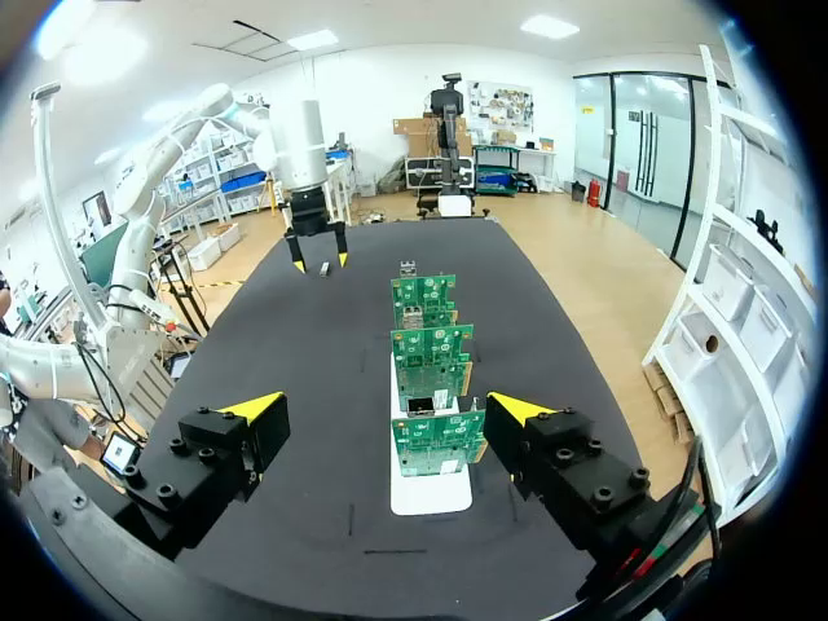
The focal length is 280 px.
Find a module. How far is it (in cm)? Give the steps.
Pixel: (432, 365)
Opposite edges: (398, 373), (471, 367)
Apparent size = sqrt((471 - 398)^2 + (373 - 367)^2) = 73 px
Physical size: about 6.7 cm
Depth = focal length * physical size / apparent size = 280 * 6.7 / 73 = 25.7 cm
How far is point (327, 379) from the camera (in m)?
0.358
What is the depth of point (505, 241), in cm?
64.9
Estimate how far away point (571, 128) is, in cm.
324.4
